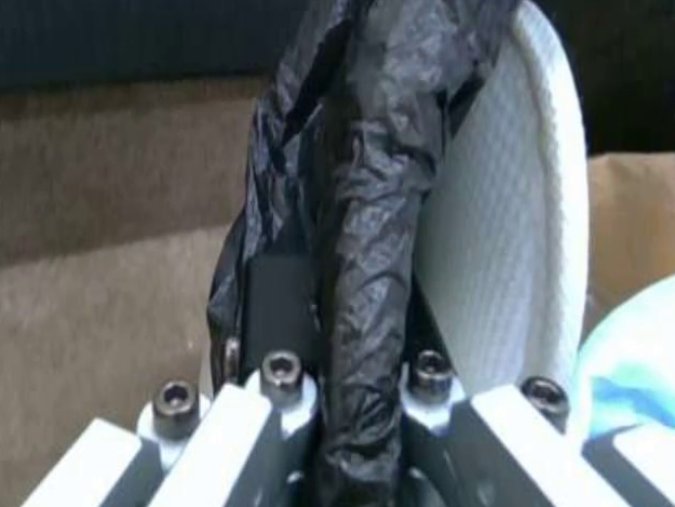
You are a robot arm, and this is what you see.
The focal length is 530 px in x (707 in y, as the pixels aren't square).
[request] The brown paper bag near (640,223) — depth in centimeters?
[reply] Around 20.6cm.
[request] The brown paper bag near (640,223) to point (580,230), how far in centimeters?
[reply] approx 10.6cm
[request] Which is the far one, point (65,58) or point (170,264)?
[reply] Point (170,264), it's more distant.
[request] Is the gap between the camera and point (657,310) smaller than 32cm? (Y/N)
[reply] Y
[request] Estimate how far from the lens point (580,230) is. Report lengths in centimeters.
[reply] Roughly 11.8cm from the viewpoint.
